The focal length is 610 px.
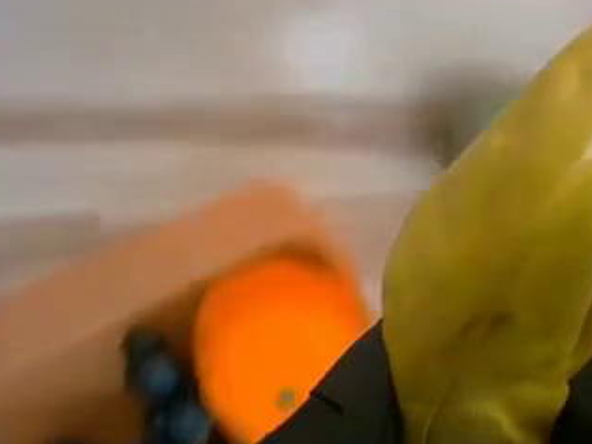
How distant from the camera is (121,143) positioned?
9.50 inches

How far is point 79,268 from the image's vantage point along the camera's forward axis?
260 mm

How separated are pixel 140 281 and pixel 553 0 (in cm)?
20.6

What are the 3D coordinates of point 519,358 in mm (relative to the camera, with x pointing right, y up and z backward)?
(25, -15, -64)

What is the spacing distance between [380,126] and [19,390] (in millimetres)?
190

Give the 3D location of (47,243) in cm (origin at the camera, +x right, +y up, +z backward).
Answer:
(-9.3, -0.9, -25.4)

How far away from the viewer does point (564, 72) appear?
0.059m

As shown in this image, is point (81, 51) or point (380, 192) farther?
point (380, 192)

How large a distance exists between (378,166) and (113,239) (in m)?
0.110

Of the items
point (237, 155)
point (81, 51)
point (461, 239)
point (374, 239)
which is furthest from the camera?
point (374, 239)

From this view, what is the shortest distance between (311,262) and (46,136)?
10.8 cm

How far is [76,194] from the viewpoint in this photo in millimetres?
247

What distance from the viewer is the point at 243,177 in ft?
0.830

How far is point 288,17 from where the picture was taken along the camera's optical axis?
22.8 cm

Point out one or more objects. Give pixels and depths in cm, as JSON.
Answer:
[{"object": "yellow banana", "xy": [589, 209], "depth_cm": 5.6}]

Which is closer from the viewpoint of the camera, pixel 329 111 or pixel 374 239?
pixel 329 111

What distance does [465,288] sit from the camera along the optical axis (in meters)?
0.063

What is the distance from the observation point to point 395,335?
71 millimetres
